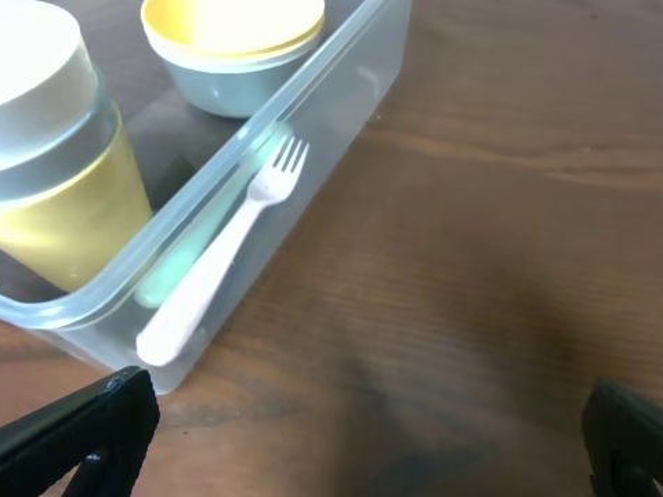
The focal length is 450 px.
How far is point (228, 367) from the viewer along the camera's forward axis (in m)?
0.220

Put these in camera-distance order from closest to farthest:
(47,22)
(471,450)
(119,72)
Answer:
(47,22) → (471,450) → (119,72)

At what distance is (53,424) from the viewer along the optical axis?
0.076 meters

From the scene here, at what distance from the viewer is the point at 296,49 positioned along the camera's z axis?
279mm

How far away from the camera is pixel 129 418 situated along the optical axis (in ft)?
0.304

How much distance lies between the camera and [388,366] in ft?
0.710

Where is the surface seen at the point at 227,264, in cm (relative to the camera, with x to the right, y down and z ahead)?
(-3.9, 0.6, 17.2)

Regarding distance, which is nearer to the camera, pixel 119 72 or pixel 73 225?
pixel 73 225

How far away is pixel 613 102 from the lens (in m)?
0.333

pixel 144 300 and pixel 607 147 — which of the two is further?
pixel 607 147

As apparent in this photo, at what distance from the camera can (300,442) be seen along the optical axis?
0.198 m

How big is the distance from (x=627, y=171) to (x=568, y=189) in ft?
0.162

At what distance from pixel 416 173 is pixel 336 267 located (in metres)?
0.091

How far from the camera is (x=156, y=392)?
21.2 centimetres

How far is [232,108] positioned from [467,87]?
18.3 centimetres

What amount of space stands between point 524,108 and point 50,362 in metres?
0.344

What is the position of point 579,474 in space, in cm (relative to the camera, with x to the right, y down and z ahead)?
(10.5, 9.6, 18.2)
